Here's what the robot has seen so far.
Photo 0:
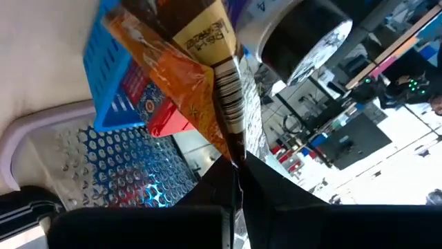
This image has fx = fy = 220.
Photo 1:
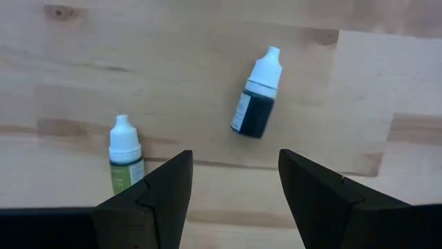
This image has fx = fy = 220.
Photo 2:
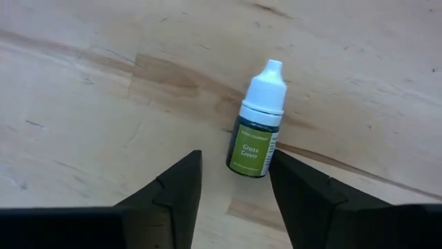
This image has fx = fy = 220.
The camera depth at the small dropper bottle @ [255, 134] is 90 millimeters.
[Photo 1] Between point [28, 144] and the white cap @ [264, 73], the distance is 152 millimeters.
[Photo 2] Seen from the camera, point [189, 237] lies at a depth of 82 millimeters.
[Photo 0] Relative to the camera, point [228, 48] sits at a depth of 73 millimeters.
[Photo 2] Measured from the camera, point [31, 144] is 117 millimeters away.
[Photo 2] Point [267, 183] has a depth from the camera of 113 millimeters.
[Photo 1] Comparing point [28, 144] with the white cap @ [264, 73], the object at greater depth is point [28, 144].
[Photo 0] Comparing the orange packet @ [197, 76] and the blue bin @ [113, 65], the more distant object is the blue bin.
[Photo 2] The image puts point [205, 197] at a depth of 117 millimeters.
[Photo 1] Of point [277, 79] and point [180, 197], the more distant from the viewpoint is point [277, 79].
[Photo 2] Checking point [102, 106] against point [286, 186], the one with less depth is point [286, 186].
